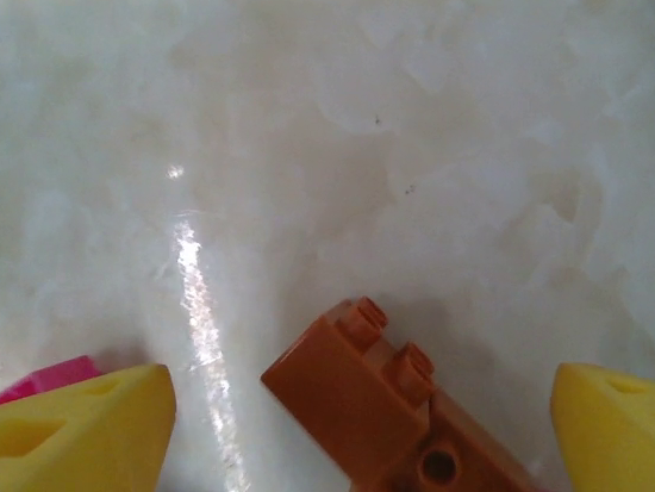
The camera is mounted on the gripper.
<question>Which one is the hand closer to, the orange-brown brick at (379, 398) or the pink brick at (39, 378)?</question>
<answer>The orange-brown brick is the nearer one.</answer>
